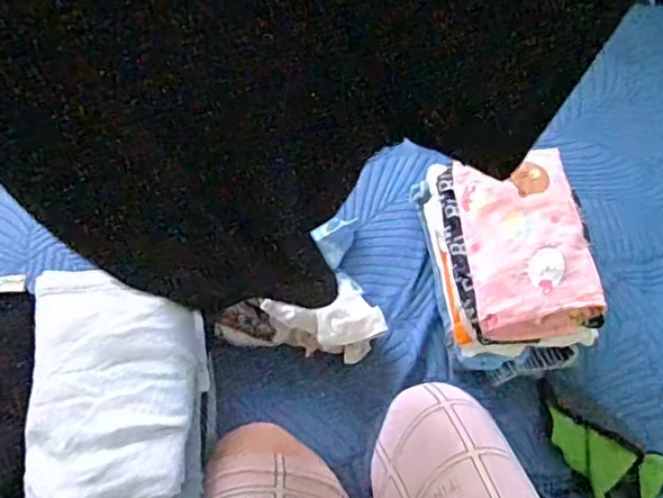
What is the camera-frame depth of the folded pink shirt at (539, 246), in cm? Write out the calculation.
Opposite edges: (529, 153), (564, 342)
Real size across the view ≈ 21.9 cm
Size in the image = sqrt((564 - 529)^2 + (342 - 153)^2) = 192 px
Focal length ≈ 640 px
Depth = focal length * real size / size in the image = 640 * 21.9 / 192 = 73.0 cm
